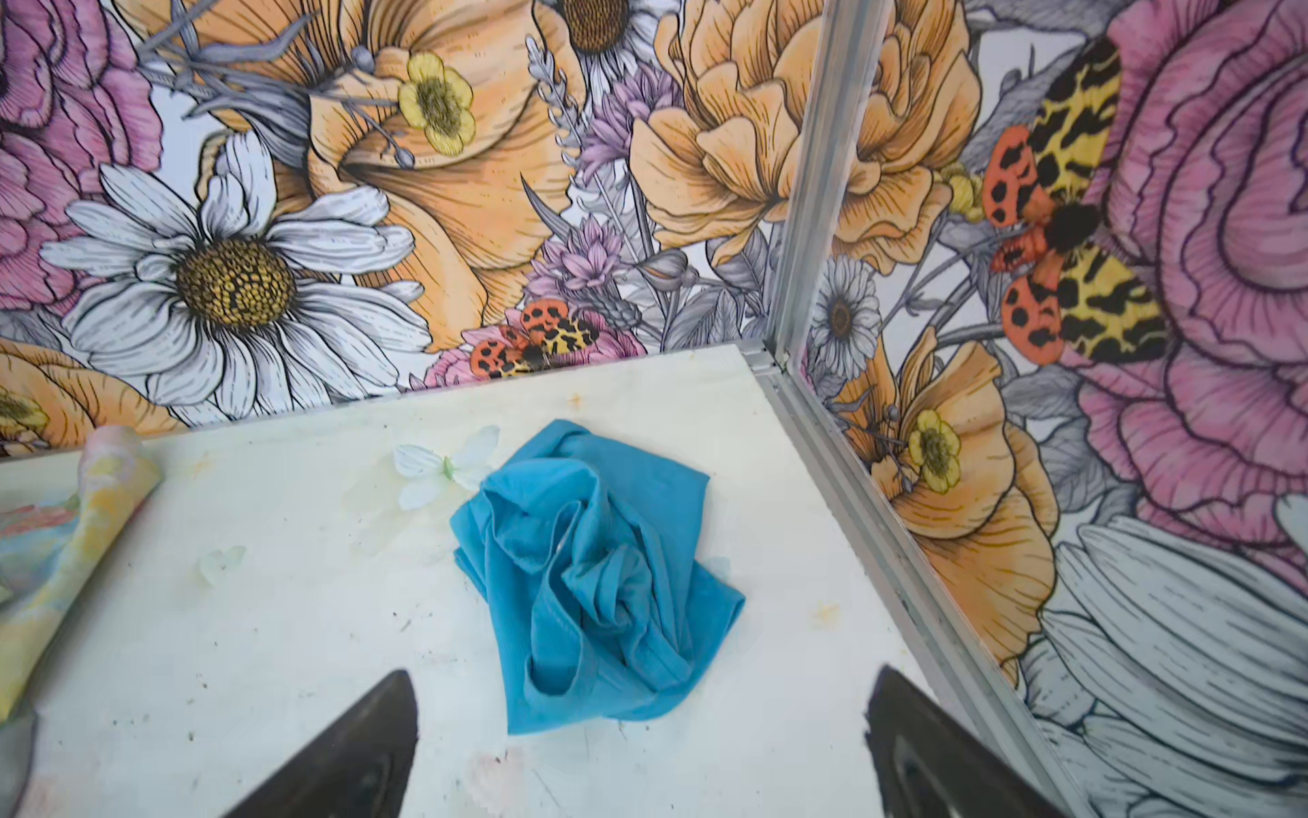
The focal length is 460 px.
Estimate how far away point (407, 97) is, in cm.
36.9
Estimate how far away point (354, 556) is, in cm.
38.1
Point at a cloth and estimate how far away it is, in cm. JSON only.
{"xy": [595, 568], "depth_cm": 26.9}
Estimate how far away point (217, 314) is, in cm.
44.7
